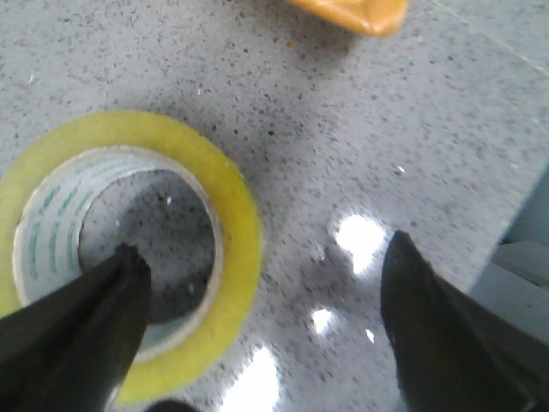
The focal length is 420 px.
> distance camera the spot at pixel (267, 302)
~208 mm.
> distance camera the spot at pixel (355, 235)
~210 mm.
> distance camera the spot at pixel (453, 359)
~80 mm.
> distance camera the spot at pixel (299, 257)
~210 mm.
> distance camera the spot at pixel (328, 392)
~203 mm.
